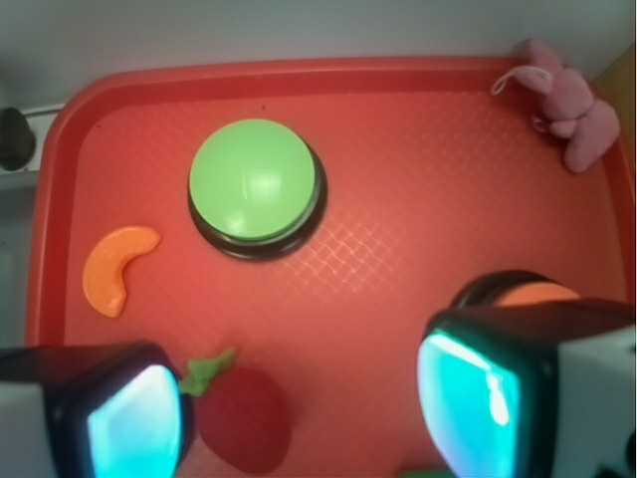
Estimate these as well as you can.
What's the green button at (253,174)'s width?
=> Approximately 7.0 centimeters
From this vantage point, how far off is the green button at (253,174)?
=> Approximately 17.9 centimeters
